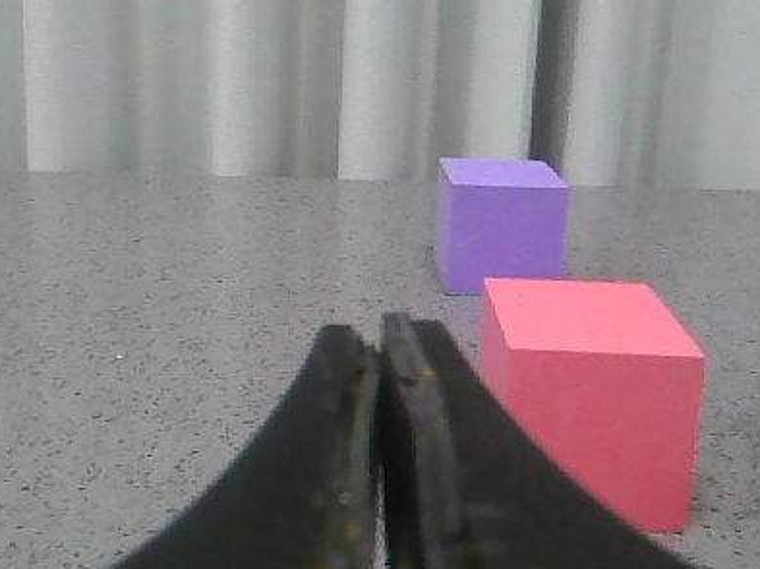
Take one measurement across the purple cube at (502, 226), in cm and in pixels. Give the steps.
Actual size ~ 6.5 cm
Endpoints: (438, 226), (565, 226)
Apparent size = 565 - 438 = 127 px
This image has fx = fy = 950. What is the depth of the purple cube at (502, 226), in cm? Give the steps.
Depth = focal length * actual size / apparent size = 950 * 6.5 / 127 = 48.6 cm
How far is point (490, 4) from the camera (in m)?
0.698
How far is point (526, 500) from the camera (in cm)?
7.6
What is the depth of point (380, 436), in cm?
11.1
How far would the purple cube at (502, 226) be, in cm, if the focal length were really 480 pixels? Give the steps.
Depth = focal length * actual size / apparent size = 480 * 6.5 / 127 = 24.6 cm
